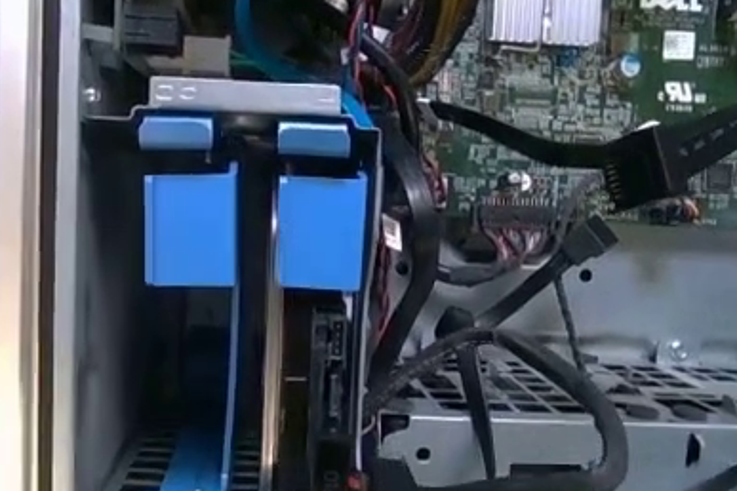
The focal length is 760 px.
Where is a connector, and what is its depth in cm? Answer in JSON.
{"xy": [646, 174], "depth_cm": 14.1}
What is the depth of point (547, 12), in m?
0.299
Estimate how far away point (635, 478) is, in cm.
24.2
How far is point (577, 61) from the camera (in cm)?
30.8
